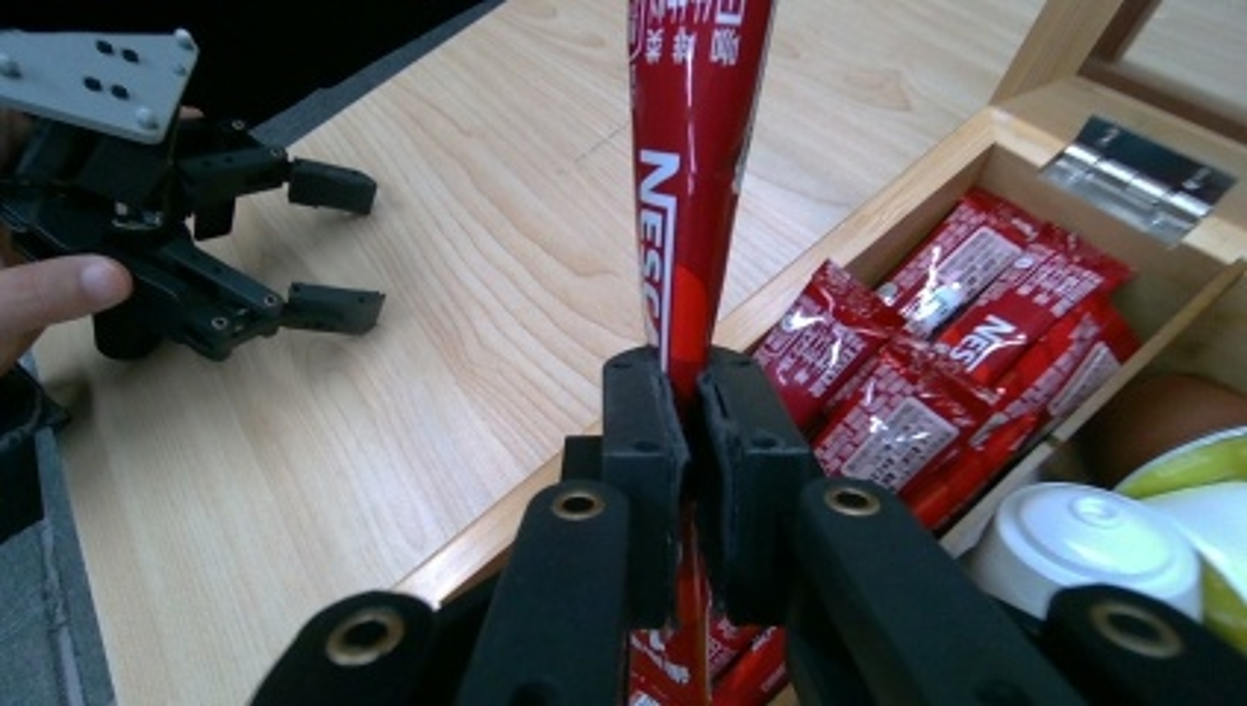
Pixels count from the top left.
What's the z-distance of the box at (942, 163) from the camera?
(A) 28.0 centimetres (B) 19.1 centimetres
B
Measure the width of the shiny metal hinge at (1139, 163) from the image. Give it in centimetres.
2.1 centimetres.
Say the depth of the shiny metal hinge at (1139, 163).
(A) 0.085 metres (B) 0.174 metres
B
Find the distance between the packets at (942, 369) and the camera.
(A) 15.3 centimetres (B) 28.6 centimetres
A
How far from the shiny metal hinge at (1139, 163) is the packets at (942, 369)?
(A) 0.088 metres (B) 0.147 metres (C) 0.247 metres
A
